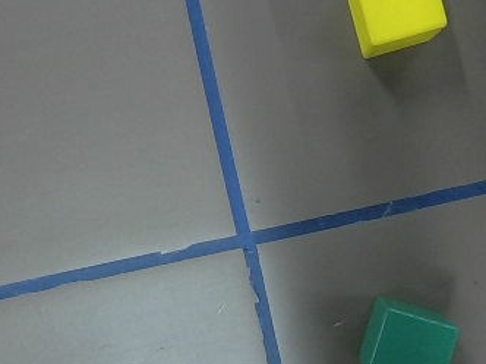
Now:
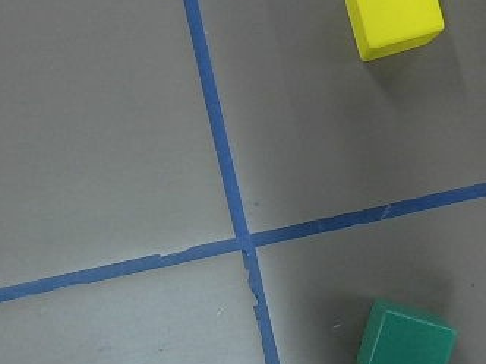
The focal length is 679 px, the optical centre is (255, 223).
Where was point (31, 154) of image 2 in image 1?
[31, 151]
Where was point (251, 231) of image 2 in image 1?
[252, 229]
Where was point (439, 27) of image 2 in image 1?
[442, 23]
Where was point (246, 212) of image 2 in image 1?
[247, 210]
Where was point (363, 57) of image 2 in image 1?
[365, 54]
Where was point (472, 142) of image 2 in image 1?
[474, 140]
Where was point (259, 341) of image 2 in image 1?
[261, 339]
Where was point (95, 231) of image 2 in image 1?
[96, 229]
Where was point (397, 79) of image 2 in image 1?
[399, 76]
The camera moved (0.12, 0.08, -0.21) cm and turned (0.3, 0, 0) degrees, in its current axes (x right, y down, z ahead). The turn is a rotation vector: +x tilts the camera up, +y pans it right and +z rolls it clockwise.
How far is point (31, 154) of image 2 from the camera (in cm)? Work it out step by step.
Match in image 1: (31, 151)
Lens distortion: small
Without the rotation = (31, 151) rotated by (-0.3, 0, 0) degrees = (31, 155)
Disparity in y = 155 - 154 = 1 px, too small to triangulate
Depth by eye ≈ 49.3 cm
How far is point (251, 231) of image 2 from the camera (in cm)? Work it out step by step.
Match in image 1: (252, 229)
Lens distortion: small
Without the rotation = (252, 229) rotated by (-0.3, 0, 0) degrees = (252, 233)
Disparity in y = 233 - 231 = 2 px, too small to triangulate
Depth by eye ≈ 49.2 cm
